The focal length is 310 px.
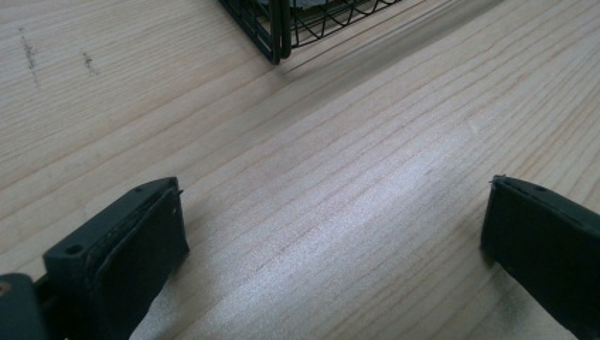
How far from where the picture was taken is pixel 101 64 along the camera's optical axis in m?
0.135

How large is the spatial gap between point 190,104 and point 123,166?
0.035 m

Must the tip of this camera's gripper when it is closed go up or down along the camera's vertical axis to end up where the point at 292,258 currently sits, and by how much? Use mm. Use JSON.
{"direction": "down", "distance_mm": 21}

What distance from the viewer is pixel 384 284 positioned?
0.094m

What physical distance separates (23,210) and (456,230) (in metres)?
0.148

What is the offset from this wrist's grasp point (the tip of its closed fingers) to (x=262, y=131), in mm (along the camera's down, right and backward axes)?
(-23, -24, -5)

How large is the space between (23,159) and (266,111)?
0.305 ft

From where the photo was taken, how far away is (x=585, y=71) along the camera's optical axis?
12.9cm

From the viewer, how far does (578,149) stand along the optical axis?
0.372ft

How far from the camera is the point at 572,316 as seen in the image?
0.214ft

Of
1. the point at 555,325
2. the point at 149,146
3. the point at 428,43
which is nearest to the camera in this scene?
the point at 555,325

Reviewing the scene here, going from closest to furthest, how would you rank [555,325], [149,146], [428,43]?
1. [555,325]
2. [149,146]
3. [428,43]

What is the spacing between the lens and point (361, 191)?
0.107m

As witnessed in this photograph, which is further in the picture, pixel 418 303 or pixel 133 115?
pixel 133 115

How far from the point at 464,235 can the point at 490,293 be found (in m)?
0.018

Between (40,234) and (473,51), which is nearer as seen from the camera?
(40,234)

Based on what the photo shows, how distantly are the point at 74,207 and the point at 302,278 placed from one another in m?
0.083

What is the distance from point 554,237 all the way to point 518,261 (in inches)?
0.51

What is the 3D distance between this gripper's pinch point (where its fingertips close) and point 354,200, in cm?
1.2

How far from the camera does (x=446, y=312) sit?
9.0 centimetres

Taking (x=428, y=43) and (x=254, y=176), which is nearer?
(x=254, y=176)

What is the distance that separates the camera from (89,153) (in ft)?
0.378

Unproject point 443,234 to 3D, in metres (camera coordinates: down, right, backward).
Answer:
(0.021, 0.047, -0.100)

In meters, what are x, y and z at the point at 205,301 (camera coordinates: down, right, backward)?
(0.040, -0.029, -0.093)

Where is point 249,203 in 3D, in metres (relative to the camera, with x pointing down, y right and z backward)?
(0.011, -0.017, -0.106)

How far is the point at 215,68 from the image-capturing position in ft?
0.437

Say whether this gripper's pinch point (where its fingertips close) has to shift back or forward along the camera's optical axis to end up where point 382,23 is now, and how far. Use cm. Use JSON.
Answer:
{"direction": "forward", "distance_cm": 3.1}
